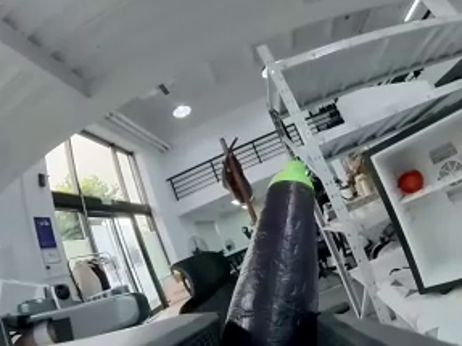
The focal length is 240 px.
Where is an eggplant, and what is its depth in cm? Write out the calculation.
Pixel: (272, 304)
Opposite edges: (231, 303), (318, 311)
Size in pixels = sqrt((318 - 231)^2 + (311 - 303)^2) = 87 px
Actual size: about 4.0 cm
Distance = focal length * actual size / size in pixels = 240 * 4.0 / 87 = 11.0 cm
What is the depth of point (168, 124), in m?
6.137
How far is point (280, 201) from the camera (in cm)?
12.7
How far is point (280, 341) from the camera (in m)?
0.096
